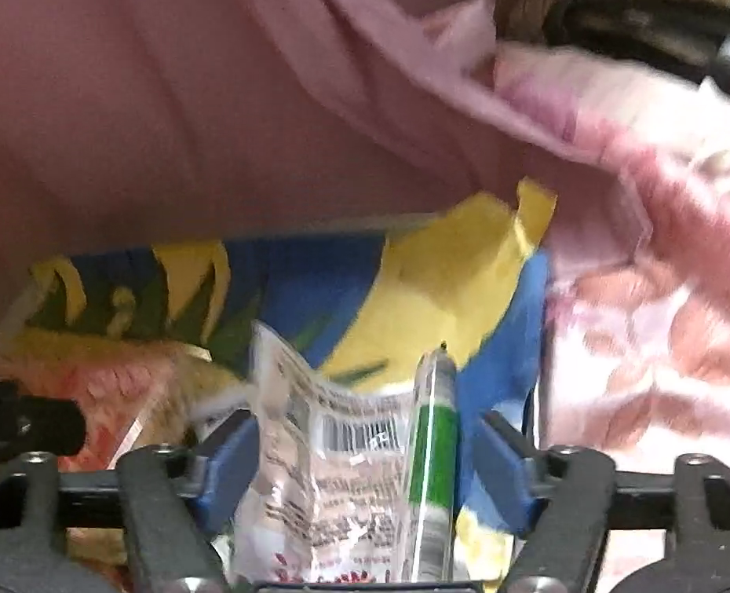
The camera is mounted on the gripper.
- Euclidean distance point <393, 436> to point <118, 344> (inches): 7.6
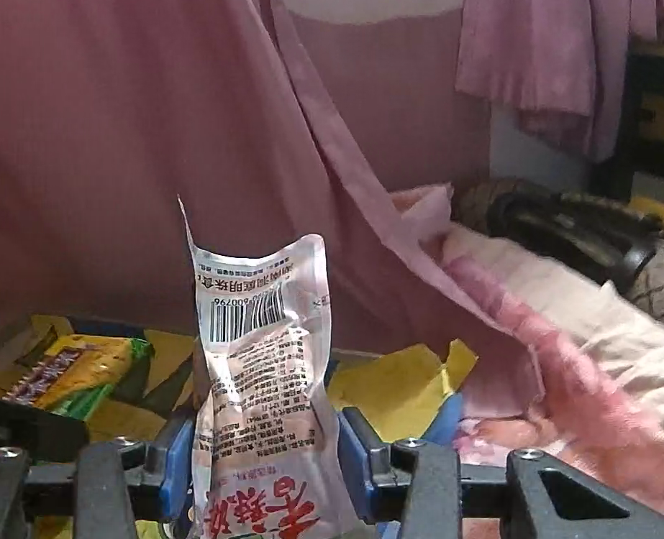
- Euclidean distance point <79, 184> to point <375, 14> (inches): 14.9
